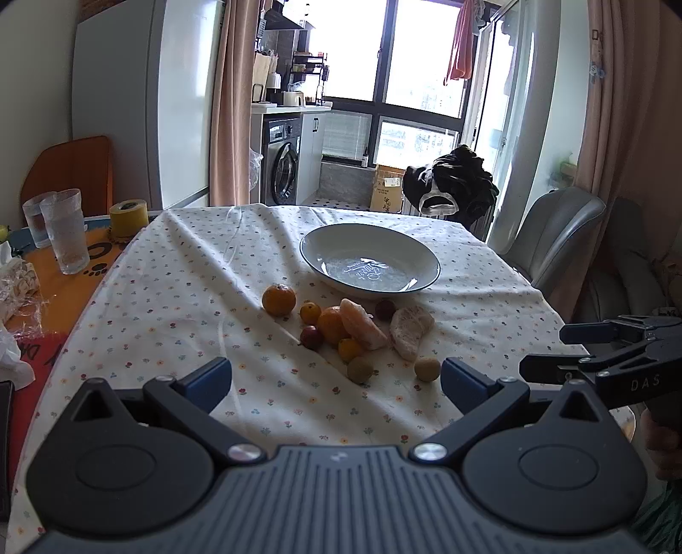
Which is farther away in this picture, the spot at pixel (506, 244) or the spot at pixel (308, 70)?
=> the spot at pixel (308, 70)
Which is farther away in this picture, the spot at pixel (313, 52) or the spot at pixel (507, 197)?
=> the spot at pixel (313, 52)
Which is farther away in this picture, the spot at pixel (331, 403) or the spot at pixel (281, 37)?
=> the spot at pixel (281, 37)
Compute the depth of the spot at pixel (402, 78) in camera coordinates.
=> 2.39 metres
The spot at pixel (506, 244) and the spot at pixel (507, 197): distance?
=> 0.23 metres
